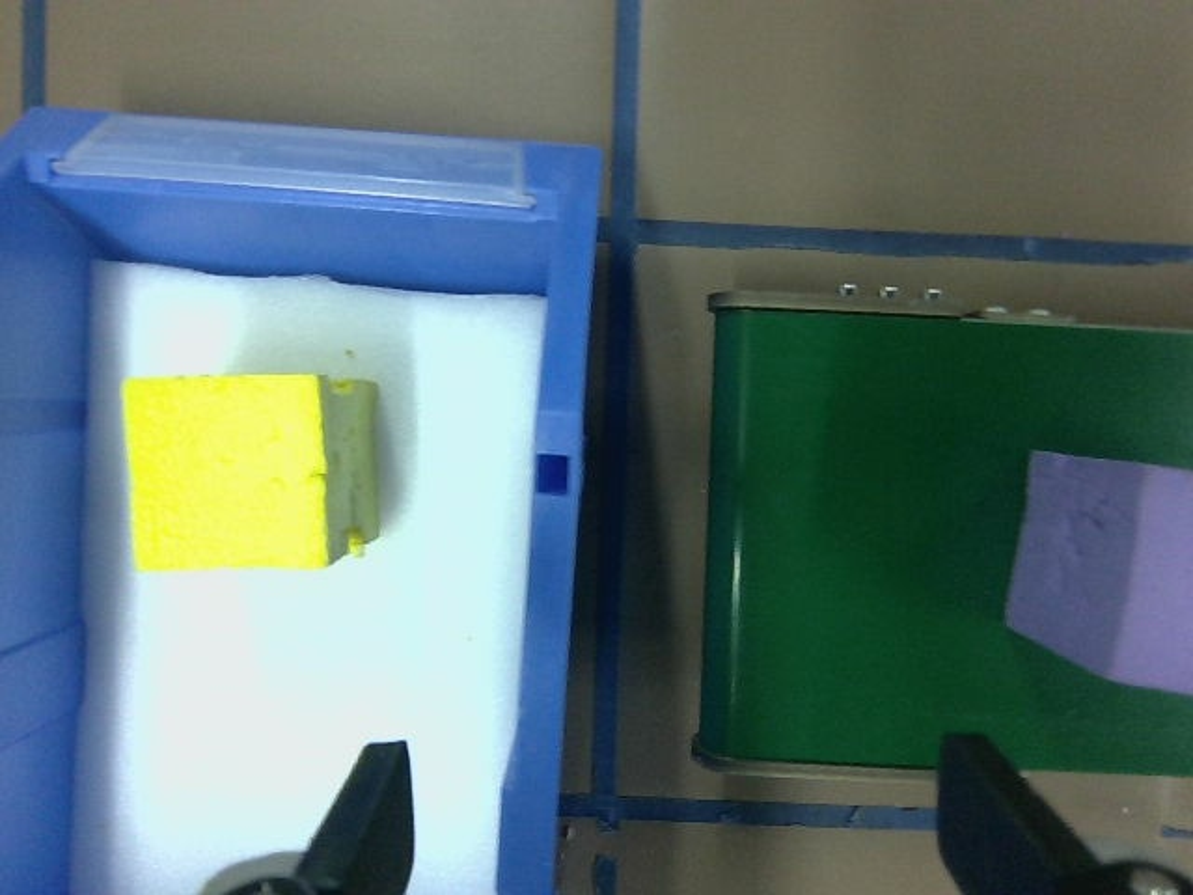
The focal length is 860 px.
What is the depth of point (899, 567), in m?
0.291
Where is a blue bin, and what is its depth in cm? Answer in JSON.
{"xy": [407, 234], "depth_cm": 30.4}
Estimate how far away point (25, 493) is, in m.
0.297
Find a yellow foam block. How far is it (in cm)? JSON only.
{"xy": [250, 467], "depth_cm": 26.8}
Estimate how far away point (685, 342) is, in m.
0.356
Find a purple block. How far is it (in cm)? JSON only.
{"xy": [1104, 564], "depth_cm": 24.7}
